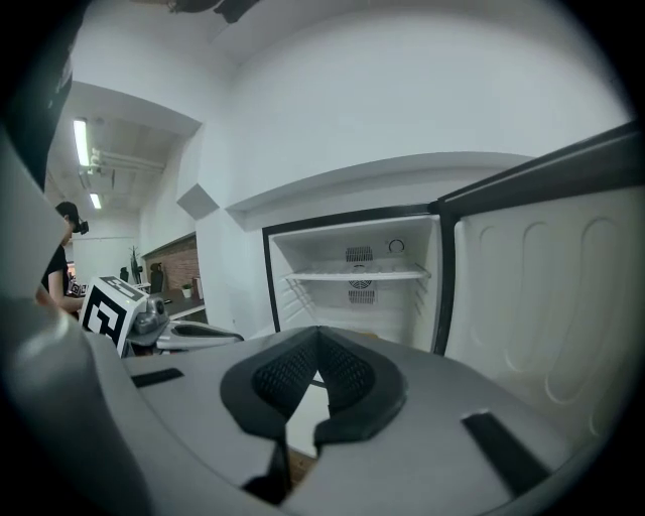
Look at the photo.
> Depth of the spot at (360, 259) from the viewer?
501 mm
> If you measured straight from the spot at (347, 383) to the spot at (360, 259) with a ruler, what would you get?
450 mm
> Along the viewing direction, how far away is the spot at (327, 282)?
553 mm
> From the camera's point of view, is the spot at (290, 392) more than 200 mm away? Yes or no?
no
